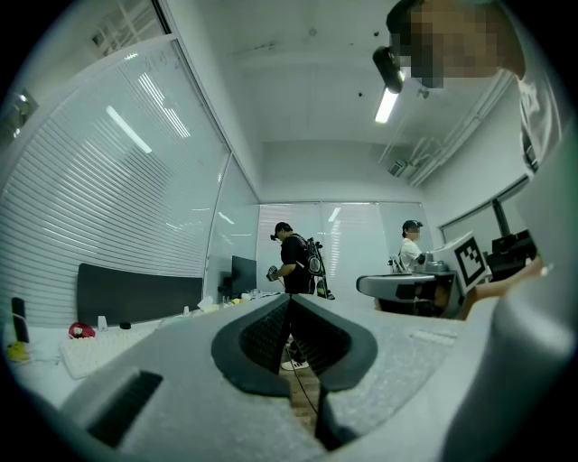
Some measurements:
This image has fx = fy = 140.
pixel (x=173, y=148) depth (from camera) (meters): 0.67
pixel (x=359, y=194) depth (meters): 2.60
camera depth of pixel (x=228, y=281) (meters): 1.39
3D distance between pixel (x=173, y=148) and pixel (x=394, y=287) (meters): 1.20
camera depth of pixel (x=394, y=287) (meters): 0.13
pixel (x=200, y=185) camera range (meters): 0.98
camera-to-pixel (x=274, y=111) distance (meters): 2.12
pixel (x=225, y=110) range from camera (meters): 1.20
